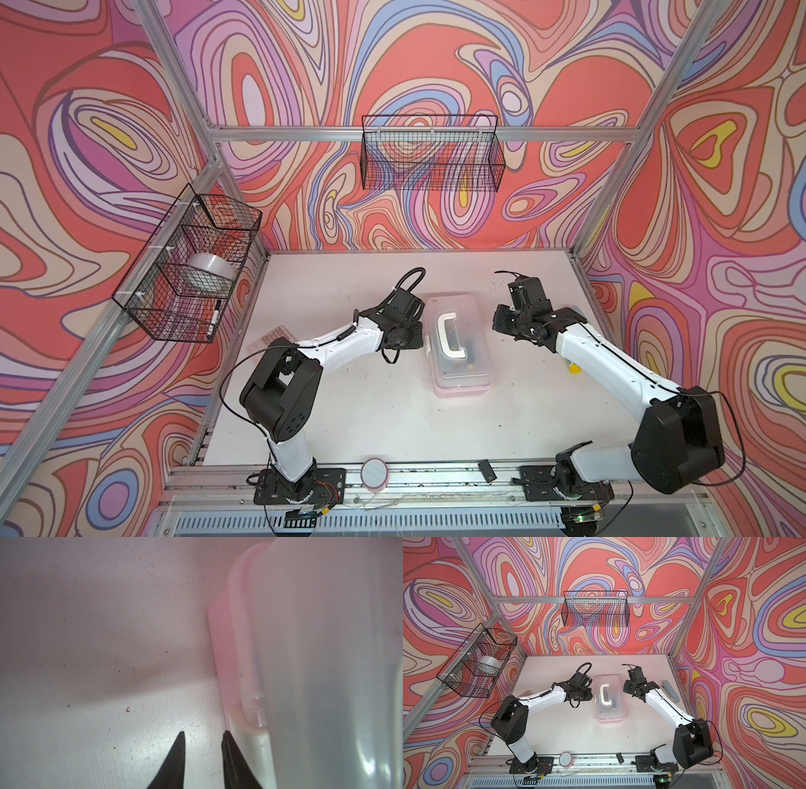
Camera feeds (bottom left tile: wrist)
How long would a straight line from the surface at column 192, row 743 to the surface at column 135, row 689 be? Use a full sentence. -> Measured point to point, the surface at column 192, row 743 and the surface at column 135, row 689 are 8.7 cm apart.
What's the as-the-crow-flies distance from the surface at column 58, row 594 to the surface at column 86, row 619? Use a full sentence. -> From the surface at column 58, row 594 to the surface at column 86, row 619 it is 2.7 cm.
Given the surface at column 221, row 732 and the surface at column 86, row 619, return the one farther from the camera. Use a full sentence. -> Measured from the camera, the farther of the surface at column 221, row 732 and the surface at column 86, row 619 is the surface at column 221, row 732.
The surface at column 58, row 594 is how far from the camera? Use a full sentence. -> Looking through the camera, the surface at column 58, row 594 is about 12.1 cm away.
